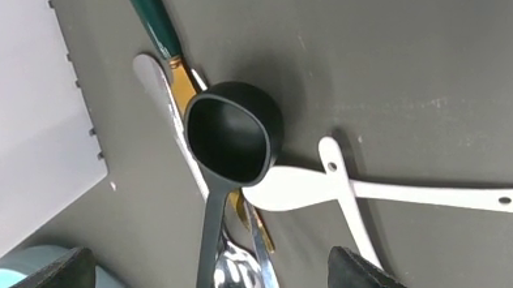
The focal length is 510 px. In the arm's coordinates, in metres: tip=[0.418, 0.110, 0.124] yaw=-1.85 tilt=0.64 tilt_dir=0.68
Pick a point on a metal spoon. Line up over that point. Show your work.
Metal spoon: pixel (239, 286)
Where the gripper would land: (332, 137)
Offset right in the picture ≈ -0.042 m
Offset up in the picture ≈ -0.103 m
Picture right, in the arm's axes = (cos(yaw), sin(yaw)) = (cos(-1.85), sin(-1.85)) = (-0.276, -0.961)
Picture up, in the arm's axes = (-sin(yaw), cos(yaw)) = (0.961, -0.276)
Move = offset right × picture right + offset up × picture up = -0.042 × (-0.276, -0.961) + (-0.103) × (0.961, -0.276) = (-0.087, 0.069) m
New position = tip + move = (0.418, 0.110) + (-0.087, 0.069) = (0.331, 0.179) m
Length of the move = √((-0.087)² + 0.069²) = 0.111 m
Lined up to begin with (within 0.02 m)? 0.111 ≥ 0.02, so no
